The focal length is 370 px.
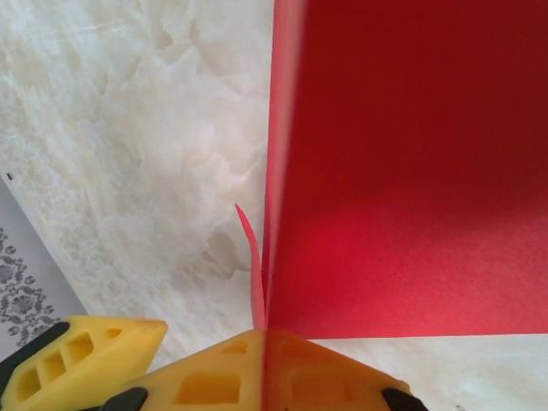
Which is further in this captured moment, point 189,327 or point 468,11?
point 189,327

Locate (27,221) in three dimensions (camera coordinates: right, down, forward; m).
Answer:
(-0.402, 0.027, 0.587)

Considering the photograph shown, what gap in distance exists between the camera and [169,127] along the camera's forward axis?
0.574 feet

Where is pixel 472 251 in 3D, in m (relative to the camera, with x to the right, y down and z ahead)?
(0.057, 0.013, 0.107)

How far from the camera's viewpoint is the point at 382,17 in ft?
0.270

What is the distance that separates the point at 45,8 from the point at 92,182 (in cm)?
12.2

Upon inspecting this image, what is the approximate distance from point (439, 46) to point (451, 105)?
0.014 metres

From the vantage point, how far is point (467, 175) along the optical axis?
0.094 meters

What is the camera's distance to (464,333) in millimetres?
117

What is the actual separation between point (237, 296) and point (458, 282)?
124 mm

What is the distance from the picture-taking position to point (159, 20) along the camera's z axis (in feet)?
0.476

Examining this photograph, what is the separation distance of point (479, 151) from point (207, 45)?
9.7 cm

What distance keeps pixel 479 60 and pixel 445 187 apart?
3.2cm

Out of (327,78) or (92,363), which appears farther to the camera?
(92,363)

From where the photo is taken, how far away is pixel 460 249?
0.108m

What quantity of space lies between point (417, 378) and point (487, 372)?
1.11 inches

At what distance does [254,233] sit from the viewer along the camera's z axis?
0.167 meters

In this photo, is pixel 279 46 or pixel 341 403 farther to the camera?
pixel 279 46

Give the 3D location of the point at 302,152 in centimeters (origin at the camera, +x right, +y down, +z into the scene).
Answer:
(0.8, -1.6, 10.9)

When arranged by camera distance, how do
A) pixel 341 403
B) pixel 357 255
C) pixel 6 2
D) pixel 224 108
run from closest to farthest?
pixel 341 403 → pixel 357 255 → pixel 224 108 → pixel 6 2

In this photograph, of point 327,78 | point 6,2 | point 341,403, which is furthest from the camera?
point 6,2

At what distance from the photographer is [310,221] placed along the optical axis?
0.395 ft

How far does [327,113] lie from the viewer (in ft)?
0.327
